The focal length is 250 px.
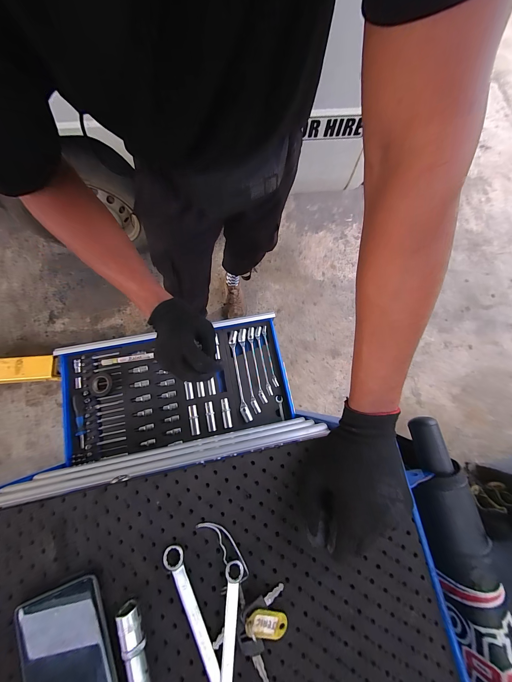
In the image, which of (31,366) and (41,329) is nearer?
(31,366)

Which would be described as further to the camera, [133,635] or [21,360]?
[21,360]

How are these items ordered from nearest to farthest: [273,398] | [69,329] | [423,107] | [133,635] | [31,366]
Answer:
[423,107] < [133,635] < [273,398] < [31,366] < [69,329]

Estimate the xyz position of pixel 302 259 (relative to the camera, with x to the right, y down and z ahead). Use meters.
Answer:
(0.271, -0.469, 1.442)

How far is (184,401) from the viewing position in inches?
27.19

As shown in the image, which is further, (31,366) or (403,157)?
(31,366)

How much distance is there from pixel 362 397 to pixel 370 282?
0.119 m

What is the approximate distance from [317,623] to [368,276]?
363 millimetres

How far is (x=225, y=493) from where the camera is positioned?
0.292 metres

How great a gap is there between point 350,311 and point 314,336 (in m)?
0.253

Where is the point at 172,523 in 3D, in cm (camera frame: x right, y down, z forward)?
(-9.3, 20.5, 28.1)

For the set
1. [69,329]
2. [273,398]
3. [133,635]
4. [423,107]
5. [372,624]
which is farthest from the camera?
[69,329]

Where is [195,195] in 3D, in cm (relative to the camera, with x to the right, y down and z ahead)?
(-12.1, -29.0, 50.0)

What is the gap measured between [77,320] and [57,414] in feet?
1.552

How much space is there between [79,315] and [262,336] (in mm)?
1117

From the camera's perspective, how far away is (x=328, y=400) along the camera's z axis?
50.71 inches

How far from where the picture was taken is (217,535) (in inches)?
11.00

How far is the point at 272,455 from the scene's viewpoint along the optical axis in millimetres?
304

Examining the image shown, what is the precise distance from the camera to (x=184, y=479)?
29.2 centimetres

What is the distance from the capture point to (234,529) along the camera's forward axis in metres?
0.283

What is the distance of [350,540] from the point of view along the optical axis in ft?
0.763

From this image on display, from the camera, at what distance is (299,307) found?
1375mm

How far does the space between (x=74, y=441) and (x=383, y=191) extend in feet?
2.677
